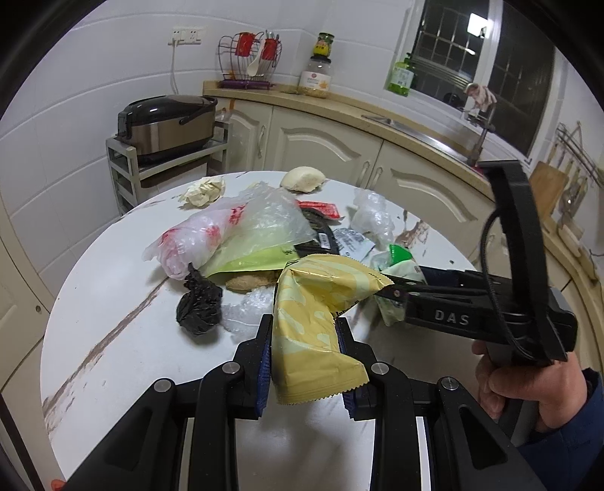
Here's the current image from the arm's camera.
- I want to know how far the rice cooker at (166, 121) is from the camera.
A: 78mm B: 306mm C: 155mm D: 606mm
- D
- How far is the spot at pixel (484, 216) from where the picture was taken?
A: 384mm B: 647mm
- B
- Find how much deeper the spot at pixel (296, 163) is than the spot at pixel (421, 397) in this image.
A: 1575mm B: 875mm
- B
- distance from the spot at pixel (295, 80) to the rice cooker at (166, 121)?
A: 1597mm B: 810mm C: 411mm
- B
